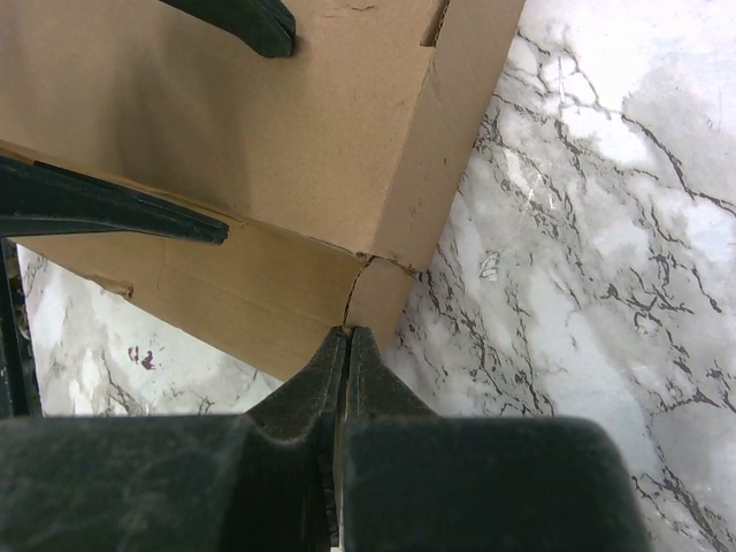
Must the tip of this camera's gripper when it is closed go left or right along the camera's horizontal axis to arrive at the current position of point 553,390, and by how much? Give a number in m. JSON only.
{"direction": "right", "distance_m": 0.071}

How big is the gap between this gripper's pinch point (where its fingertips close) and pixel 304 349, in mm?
40

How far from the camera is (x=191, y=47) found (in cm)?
16.0

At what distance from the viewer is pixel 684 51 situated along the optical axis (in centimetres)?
15.3

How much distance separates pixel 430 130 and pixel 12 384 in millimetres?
315

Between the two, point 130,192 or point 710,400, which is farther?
point 710,400

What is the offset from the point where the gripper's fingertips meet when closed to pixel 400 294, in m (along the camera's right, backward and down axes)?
(0.017, -0.024, -0.013)

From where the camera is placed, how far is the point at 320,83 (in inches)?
5.47

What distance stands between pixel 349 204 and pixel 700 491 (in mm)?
143

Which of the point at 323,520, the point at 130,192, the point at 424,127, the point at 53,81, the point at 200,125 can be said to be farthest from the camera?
the point at 53,81

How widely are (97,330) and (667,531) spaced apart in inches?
11.10

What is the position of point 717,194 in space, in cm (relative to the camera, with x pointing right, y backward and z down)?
(11.3, -14.6, -2.8)

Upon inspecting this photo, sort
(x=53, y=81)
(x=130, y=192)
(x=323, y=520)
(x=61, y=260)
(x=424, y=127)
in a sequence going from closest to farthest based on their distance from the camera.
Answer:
(x=323, y=520) → (x=130, y=192) → (x=424, y=127) → (x=53, y=81) → (x=61, y=260)

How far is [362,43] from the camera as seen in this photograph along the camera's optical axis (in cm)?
13.4

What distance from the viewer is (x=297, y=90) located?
0.14m

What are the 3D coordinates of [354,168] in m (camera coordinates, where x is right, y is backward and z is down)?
(-0.005, -0.132, -0.032)

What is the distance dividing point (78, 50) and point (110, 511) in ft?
0.70

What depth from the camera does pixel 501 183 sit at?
0.17 meters

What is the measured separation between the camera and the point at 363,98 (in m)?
0.13

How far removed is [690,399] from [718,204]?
0.06m

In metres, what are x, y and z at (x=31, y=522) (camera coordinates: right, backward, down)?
(-0.022, -0.029, 0.016)

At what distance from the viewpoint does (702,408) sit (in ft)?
0.47

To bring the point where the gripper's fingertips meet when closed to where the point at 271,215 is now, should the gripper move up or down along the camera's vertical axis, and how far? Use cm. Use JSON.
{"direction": "up", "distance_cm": 3.9}

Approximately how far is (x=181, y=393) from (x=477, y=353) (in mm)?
151

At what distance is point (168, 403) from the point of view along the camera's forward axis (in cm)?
23.1

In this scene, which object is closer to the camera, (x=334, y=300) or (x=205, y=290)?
(x=334, y=300)

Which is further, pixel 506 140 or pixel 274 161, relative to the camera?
pixel 506 140
